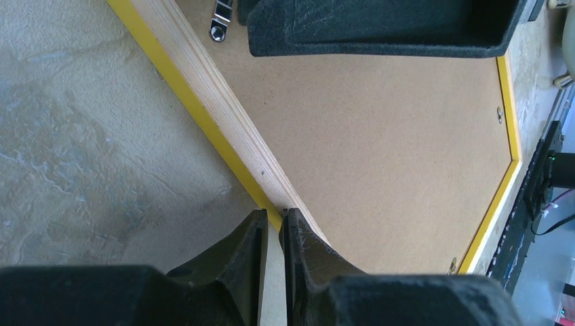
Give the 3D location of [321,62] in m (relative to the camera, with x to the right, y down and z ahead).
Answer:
(0.017, -0.060, 0.170)

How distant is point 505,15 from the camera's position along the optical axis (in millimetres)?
86

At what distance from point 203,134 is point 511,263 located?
21.16 inches

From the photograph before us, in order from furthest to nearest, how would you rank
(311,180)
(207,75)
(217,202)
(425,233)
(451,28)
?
(425,233)
(311,180)
(217,202)
(207,75)
(451,28)

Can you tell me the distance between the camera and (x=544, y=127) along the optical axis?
52.9 centimetres

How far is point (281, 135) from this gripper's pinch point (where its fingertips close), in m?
0.043

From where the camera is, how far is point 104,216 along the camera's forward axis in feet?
0.380

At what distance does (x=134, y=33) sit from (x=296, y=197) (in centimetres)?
10.3

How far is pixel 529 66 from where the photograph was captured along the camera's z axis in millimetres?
440

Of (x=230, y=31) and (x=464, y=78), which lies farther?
(x=464, y=78)

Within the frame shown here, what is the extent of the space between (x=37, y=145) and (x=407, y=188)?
9.21 inches

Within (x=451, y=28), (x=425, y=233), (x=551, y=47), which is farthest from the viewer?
(x=551, y=47)

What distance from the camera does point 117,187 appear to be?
0.118 meters

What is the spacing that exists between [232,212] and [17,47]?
10.4 cm

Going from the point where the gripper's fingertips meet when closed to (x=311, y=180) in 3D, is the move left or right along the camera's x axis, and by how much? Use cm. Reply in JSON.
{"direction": "right", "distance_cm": 2.0}

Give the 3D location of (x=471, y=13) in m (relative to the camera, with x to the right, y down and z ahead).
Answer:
(0.059, -0.050, 0.095)

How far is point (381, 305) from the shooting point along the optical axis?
3.1 centimetres

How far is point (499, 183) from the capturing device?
37.7cm

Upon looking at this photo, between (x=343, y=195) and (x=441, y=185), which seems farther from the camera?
(x=441, y=185)

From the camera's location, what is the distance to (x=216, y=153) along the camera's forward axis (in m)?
0.142

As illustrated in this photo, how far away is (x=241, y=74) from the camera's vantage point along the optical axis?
0.141 metres

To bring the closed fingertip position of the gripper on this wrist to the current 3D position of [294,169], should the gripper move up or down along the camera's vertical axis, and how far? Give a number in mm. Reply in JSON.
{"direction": "up", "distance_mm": 23}

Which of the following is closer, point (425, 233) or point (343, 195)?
point (343, 195)

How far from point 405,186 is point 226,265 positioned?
197 millimetres

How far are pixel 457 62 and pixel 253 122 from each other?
0.228 metres

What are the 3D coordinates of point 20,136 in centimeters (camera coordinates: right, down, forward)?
(-9.3, -1.0, 9.8)

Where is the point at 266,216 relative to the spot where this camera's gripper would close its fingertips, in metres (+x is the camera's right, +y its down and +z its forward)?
(-0.005, 0.000, -0.004)
